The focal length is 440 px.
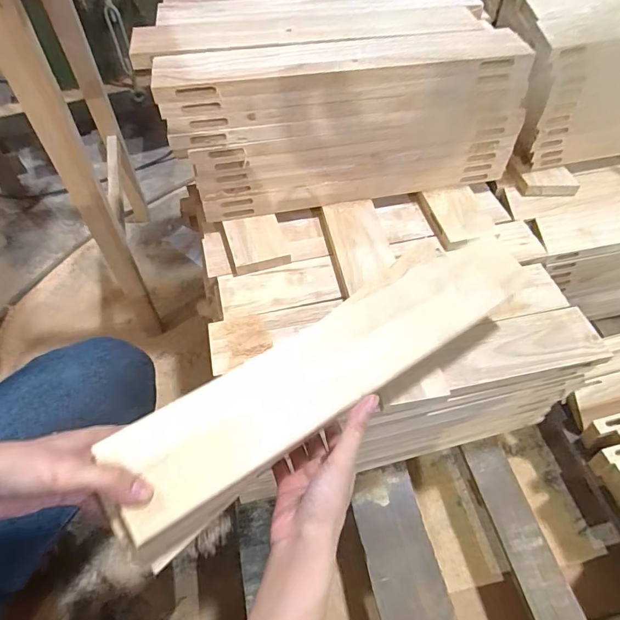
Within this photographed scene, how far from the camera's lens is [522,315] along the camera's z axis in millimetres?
576

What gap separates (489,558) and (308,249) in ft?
1.789

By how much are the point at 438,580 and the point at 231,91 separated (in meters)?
0.656

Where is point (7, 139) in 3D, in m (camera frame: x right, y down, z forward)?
(-0.754, -0.425, 1.093)

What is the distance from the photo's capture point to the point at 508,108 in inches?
24.43

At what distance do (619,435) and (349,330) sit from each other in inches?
17.88

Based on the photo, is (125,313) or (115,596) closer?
(115,596)

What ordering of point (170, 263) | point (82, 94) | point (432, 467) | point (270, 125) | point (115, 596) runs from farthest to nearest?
point (170, 263) → point (82, 94) → point (432, 467) → point (115, 596) → point (270, 125)

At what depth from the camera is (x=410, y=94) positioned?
56.9 cm

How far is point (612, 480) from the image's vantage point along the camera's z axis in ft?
2.047

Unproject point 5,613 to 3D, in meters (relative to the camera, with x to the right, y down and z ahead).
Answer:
(-0.435, 0.433, 0.624)

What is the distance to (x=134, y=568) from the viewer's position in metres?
0.657

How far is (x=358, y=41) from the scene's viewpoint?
0.580m

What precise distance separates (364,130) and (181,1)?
1.140 ft

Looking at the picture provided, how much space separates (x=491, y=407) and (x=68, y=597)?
662 millimetres

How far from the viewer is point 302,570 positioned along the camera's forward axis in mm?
313

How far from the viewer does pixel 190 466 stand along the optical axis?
332 mm

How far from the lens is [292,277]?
611 millimetres

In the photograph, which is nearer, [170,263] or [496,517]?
[496,517]

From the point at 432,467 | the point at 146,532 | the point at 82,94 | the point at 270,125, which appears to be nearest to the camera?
the point at 146,532

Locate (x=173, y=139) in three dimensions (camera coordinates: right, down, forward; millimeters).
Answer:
(-171, -214, 549)

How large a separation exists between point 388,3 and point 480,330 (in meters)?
0.516
